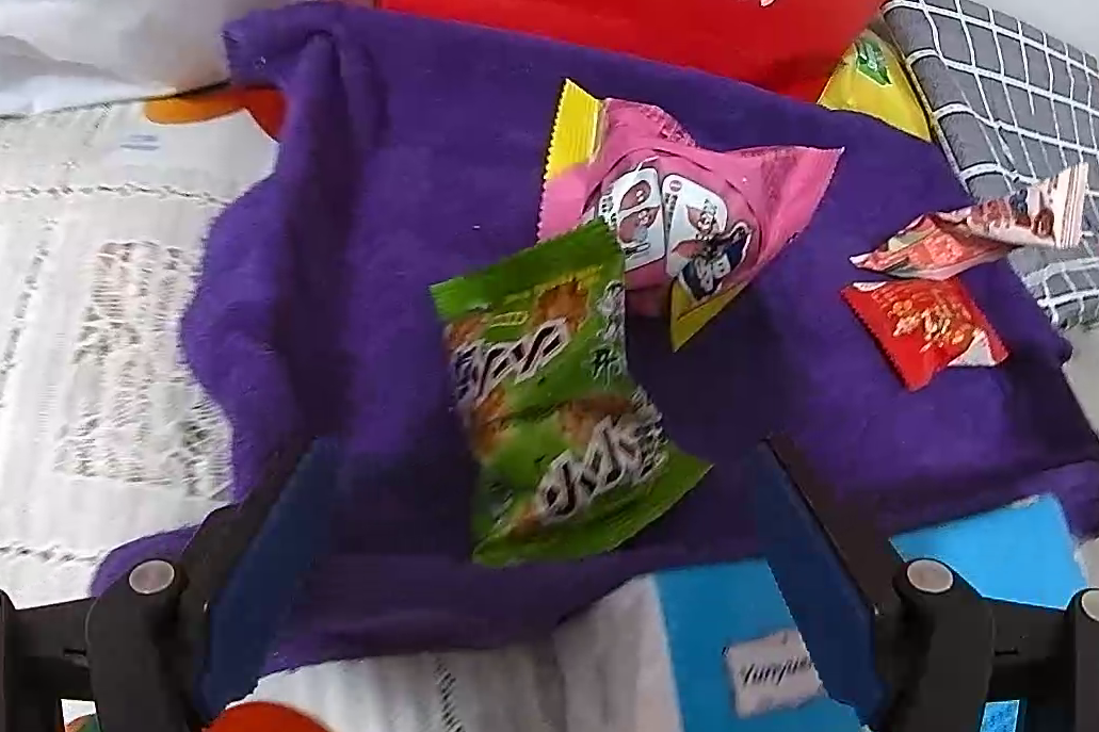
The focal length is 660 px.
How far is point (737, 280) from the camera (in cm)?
18.6
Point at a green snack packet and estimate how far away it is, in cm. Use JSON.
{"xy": [565, 437], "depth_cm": 14.3}
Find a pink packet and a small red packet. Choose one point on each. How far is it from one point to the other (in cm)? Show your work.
Pink packet: at (696, 216), depth ≈ 17.5 cm
Small red packet: at (926, 327), depth ≈ 23.8 cm
Gap across the image ≈ 12.4 cm
Depth gap = 23.8 − 17.5 = 6.3 cm
Distance = √(gap across the image² + depth gap²) = √(12.4² + 6.3²) = 13.9 cm
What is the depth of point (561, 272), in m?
0.151
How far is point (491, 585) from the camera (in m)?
0.120
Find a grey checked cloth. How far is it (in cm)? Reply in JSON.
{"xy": [1016, 100], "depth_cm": 37.1}
